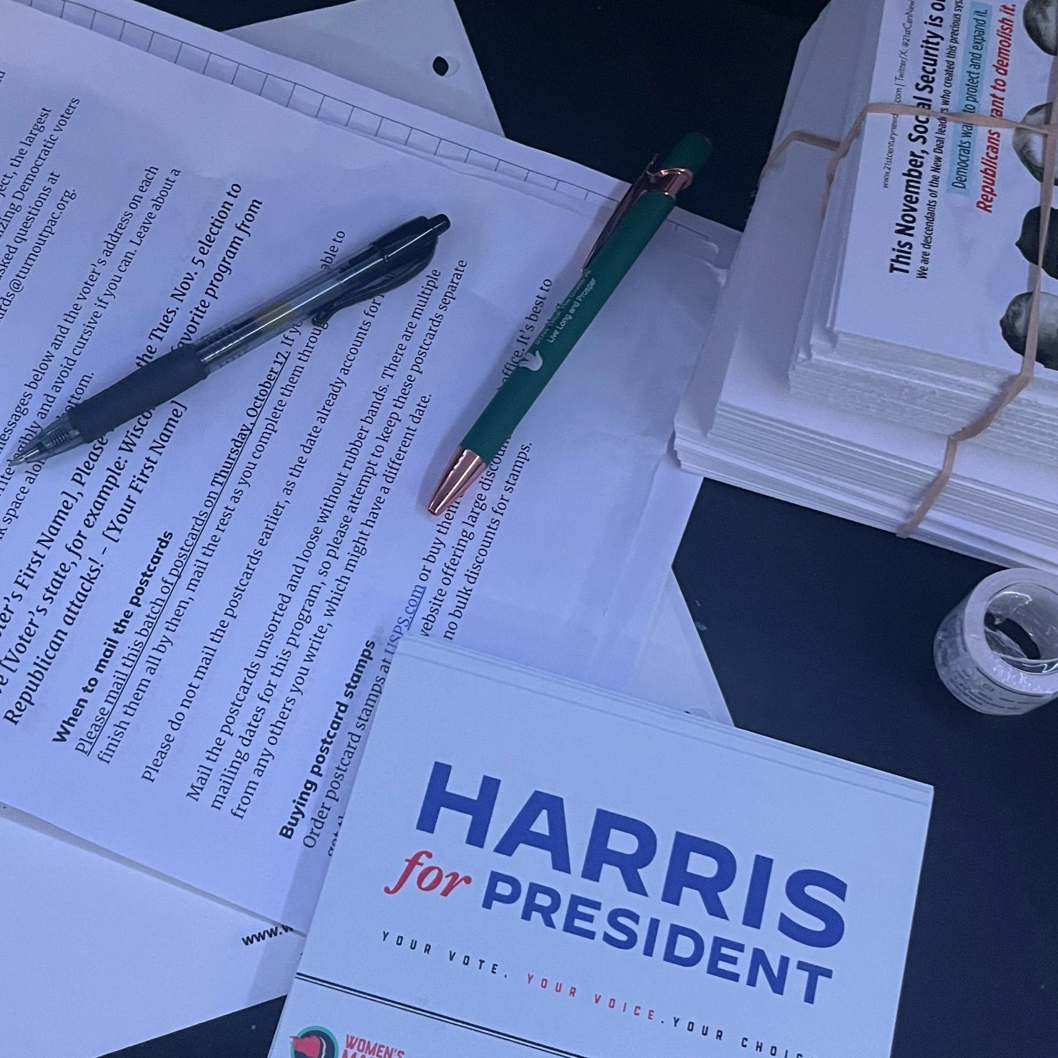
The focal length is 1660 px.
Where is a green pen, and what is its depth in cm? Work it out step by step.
Position in the image: (573, 310)
Edges: (432, 510), (699, 136)
Size in the image = √((699 − 432)² + (510 − 136)²) = 460 px
True size ≈ 13.3 cm
Distance = focal length × true size ÷ size in the image = 1660 × 13.3 ÷ 460 = 48.0 cm
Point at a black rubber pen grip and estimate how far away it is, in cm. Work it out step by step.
Position in the image: (138, 392)
Edges: (74, 427), (200, 358)
Size in the image = √((200 − 74)² + (427 − 358)²) = 144 px
True size ≈ 4.0 cm
Distance = focal length × true size ÷ size in the image = 1660 × 4.0 ÷ 144 = 46.1 cm
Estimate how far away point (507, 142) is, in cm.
51.1
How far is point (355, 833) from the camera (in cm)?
44.0
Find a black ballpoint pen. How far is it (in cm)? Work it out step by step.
Position in the image: (242, 336)
Edges: (12, 458), (445, 228)
Size in the image = √((445 − 12)² + (458 − 228)²) = 490 px
True size ≈ 14.0 cm
Distance = focal length × true size ÷ size in the image = 1660 × 14.0 ÷ 490 = 47.4 cm
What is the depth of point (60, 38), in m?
0.50
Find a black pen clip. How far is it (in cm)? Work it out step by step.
Position in the image: (381, 279)
Edges: (312, 322), (448, 223)
Size in the image = √((448 − 312)² + (322 − 223)²) = 168 px
True size ≈ 4.9 cm
Distance = focal length × true size ÷ size in the image = 1660 × 4.9 ÷ 168 = 48.4 cm
